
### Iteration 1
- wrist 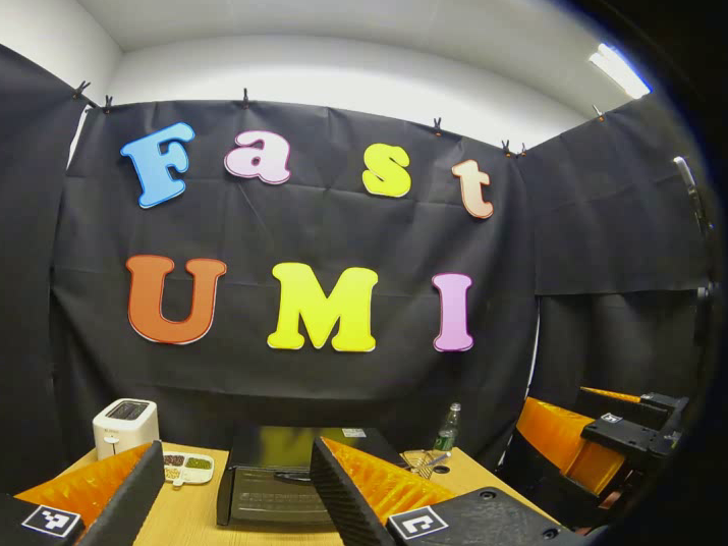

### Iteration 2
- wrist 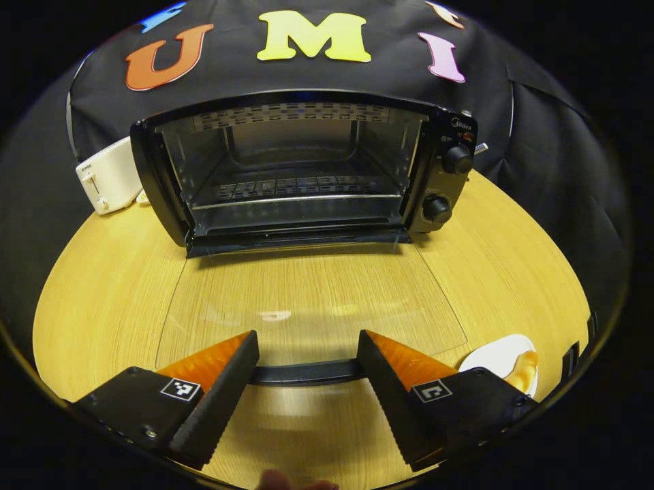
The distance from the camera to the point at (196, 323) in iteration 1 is 801 millimeters.

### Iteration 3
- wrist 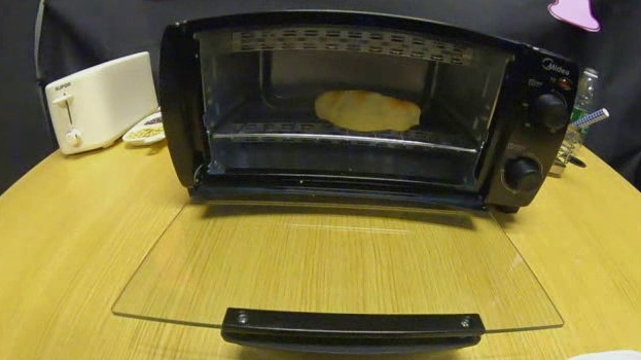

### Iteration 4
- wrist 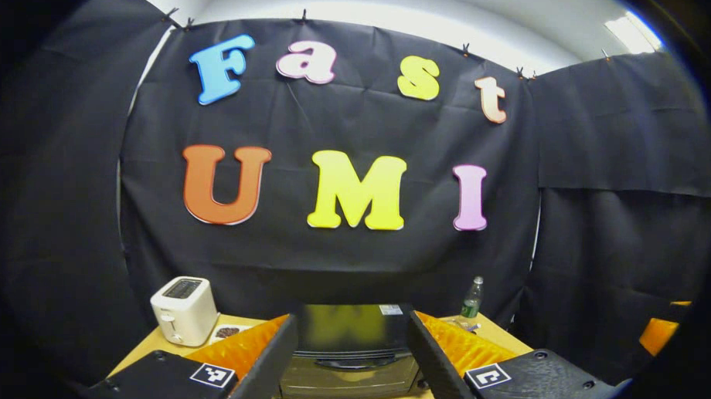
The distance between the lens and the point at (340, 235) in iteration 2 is 228 millimeters.
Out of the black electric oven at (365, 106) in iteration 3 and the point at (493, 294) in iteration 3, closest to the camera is the point at (493, 294) in iteration 3.
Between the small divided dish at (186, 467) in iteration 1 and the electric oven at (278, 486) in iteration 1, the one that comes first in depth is the electric oven.
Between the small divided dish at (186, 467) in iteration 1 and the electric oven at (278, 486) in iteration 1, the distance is 317 millimeters.
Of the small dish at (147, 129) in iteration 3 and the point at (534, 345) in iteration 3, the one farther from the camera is the small dish at (147, 129) in iteration 3.
